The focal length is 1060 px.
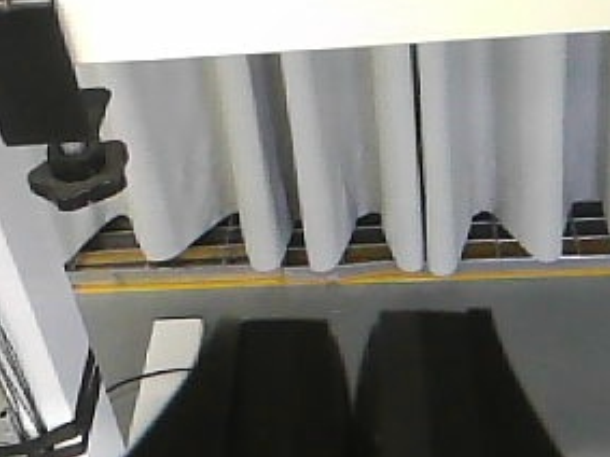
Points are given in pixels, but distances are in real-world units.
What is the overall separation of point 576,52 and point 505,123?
12.5cm

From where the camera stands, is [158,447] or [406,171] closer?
[158,447]

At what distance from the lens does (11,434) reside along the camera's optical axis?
898mm

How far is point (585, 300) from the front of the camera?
1330mm

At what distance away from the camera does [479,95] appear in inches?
48.57

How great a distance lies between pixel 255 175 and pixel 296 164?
0.171 ft

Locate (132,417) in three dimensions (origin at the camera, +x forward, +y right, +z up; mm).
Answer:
(1268, -198, -216)

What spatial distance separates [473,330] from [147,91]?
1204 mm

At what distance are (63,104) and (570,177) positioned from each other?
1.069 meters

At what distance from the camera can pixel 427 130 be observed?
1.219 metres

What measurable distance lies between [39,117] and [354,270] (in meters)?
1.058

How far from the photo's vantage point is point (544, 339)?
50.98 inches

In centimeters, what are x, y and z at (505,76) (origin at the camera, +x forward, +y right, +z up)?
(120.7, 23.2, 17.5)

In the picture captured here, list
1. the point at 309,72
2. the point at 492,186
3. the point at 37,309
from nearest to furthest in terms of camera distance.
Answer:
the point at 37,309 < the point at 309,72 < the point at 492,186

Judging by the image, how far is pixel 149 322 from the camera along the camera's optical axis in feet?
4.554

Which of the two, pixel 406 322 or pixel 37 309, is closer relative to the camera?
pixel 406 322

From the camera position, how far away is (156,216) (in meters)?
1.394

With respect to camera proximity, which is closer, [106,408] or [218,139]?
[106,408]

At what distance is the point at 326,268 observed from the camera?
1.377 m

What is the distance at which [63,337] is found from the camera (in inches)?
34.17

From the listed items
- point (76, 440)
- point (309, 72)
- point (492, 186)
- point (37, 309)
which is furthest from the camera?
point (492, 186)

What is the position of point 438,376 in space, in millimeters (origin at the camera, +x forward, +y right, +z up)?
(98, 12, -13)

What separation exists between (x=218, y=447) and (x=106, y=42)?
0.263 metres
